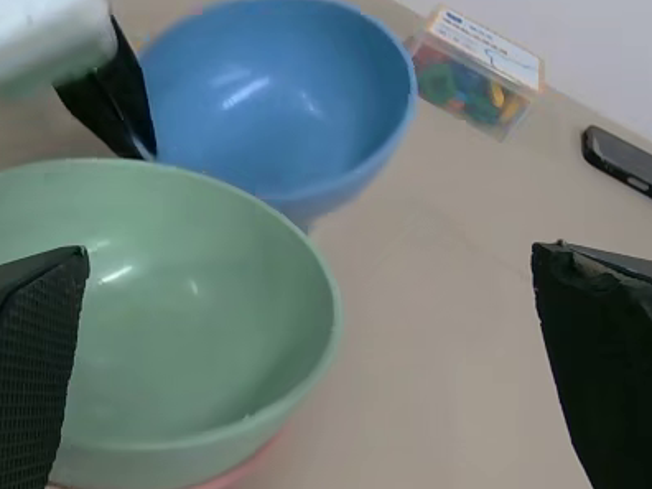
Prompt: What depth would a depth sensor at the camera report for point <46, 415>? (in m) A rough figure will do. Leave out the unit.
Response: 0.08

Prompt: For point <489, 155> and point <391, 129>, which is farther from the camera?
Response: point <489, 155>

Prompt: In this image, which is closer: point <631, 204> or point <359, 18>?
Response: point <359, 18>

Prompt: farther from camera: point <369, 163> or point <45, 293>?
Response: point <369, 163>

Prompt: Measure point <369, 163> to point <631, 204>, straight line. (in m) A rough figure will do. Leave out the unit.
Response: 0.43

